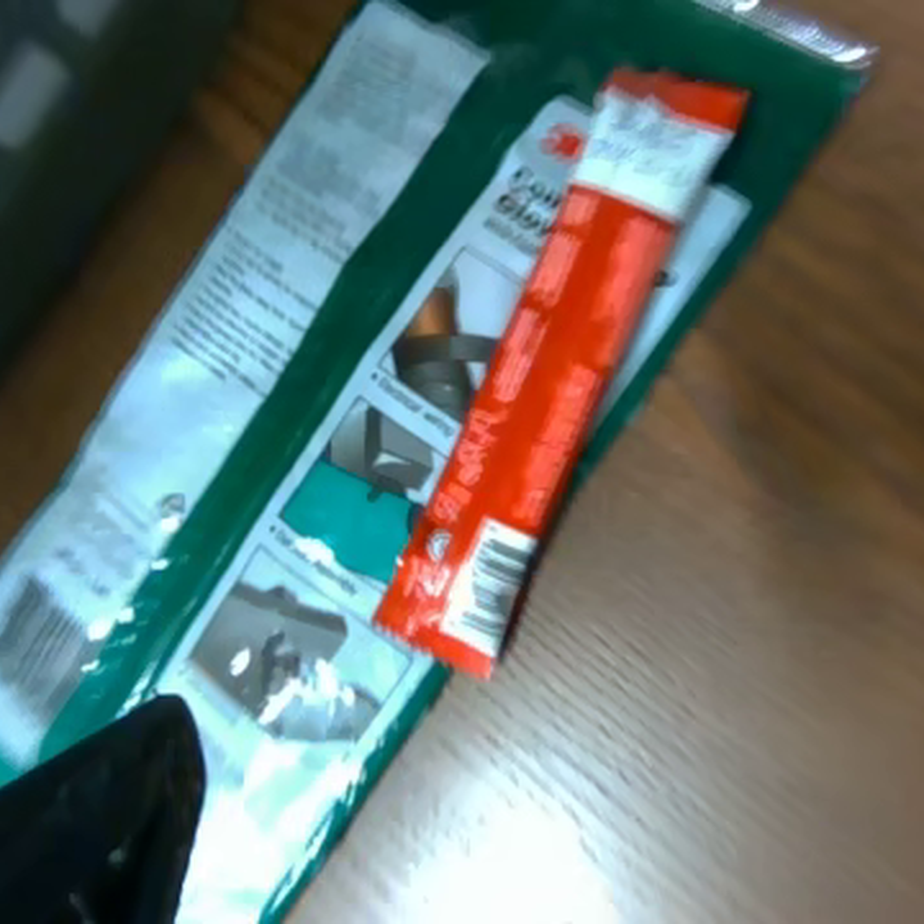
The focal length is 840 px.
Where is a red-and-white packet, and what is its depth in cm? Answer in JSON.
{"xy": [666, 116], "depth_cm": 20.1}
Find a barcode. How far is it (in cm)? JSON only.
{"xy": [506, 547], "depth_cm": 20.5}
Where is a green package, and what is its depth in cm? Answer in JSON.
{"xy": [188, 581], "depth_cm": 22.5}
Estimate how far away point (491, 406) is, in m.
0.206
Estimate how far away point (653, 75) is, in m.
0.203
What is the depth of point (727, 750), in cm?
20.1
